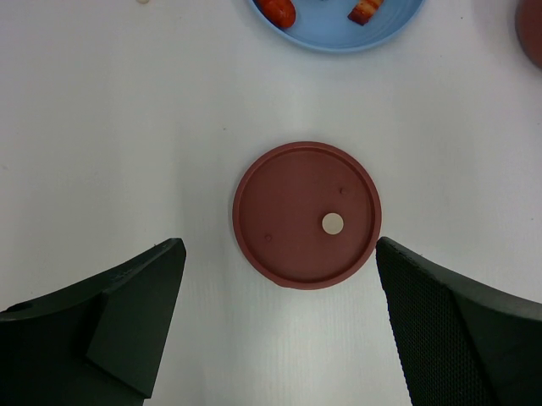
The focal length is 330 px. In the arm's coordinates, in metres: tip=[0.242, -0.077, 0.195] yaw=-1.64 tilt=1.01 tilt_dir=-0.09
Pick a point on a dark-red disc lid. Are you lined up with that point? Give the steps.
Dark-red disc lid: pixel (307, 211)
Going straight down, the gripper lands at: (273, 248)
Offset right in the picture ≈ 0.035 m
Offset up in the picture ≈ 0.036 m
Picture right, in the arm's axes = (cos(yaw), sin(yaw)) = (cos(-1.64), sin(-1.64)) = (-0.069, -0.998)
Picture up, in the arm's axes = (-sin(yaw), cos(yaw)) = (0.998, -0.069)
Move = offset right × picture right + offset up × picture up = 0.035 × (-0.069, -0.998) + 0.036 × (0.998, -0.069) = (0.034, -0.037) m
Target = tip + move = (0.242, -0.077) + (0.034, -0.037) = (0.276, -0.114) m
Length of the move = √(0.034² + (-0.037)²) = 0.050 m
Lined up (within 0.02 m)? 0.050 ≥ 0.02, so no
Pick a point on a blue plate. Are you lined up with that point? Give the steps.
Blue plate: pixel (323, 27)
Going straight down, the gripper lands at: (273, 248)
Offset right in the picture ≈ 0.053 m
Offset up in the picture ≈ 0.232 m
Picture right, in the arm's axes = (cos(yaw), sin(yaw)) = (cos(-1.64), sin(-1.64)) = (-0.069, -0.998)
Picture up, in the arm's axes = (-sin(yaw), cos(yaw)) = (0.998, -0.069)
Move = offset right × picture right + offset up × picture up = 0.053 × (-0.069, -0.998) + 0.232 × (0.998, -0.069) = (0.228, -0.069) m
Target = tip + move = (0.242, -0.077) + (0.228, -0.069) = (0.470, -0.146) m
Length of the move = √(0.228² + (-0.069)²) = 0.238 m
Lined up (within 0.02 m)? 0.238 ≥ 0.02, so no
